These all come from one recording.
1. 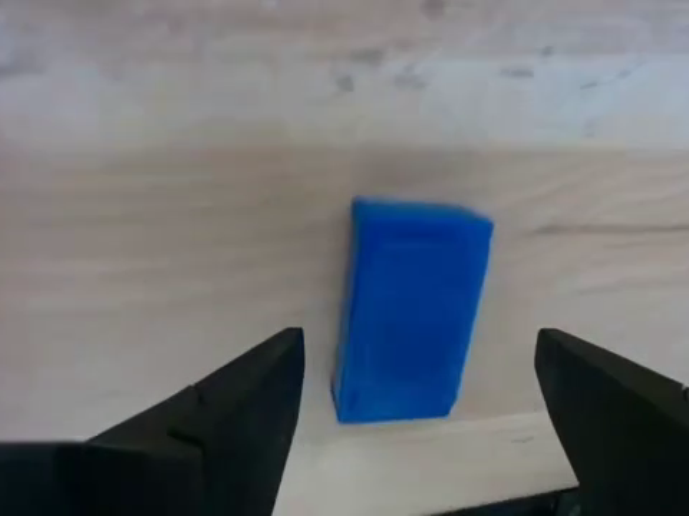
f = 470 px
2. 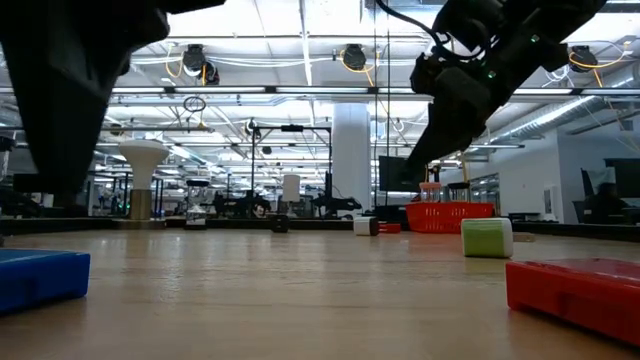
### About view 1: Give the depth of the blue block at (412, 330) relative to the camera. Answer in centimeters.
12.6 cm.

